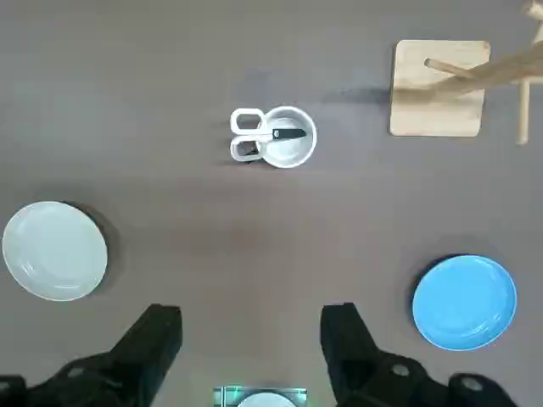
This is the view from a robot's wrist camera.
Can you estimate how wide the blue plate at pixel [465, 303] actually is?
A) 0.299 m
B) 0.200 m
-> B) 0.200 m
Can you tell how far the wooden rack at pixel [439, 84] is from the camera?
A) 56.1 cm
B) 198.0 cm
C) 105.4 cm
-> A) 56.1 cm
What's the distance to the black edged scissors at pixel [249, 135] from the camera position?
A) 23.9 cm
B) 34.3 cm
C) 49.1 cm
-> C) 49.1 cm
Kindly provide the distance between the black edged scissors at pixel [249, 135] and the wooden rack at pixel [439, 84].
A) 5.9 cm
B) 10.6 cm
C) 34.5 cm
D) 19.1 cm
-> C) 34.5 cm
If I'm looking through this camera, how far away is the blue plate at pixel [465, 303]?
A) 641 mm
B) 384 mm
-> A) 641 mm
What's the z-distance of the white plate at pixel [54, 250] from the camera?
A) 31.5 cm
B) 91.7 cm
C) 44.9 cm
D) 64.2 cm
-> D) 64.2 cm
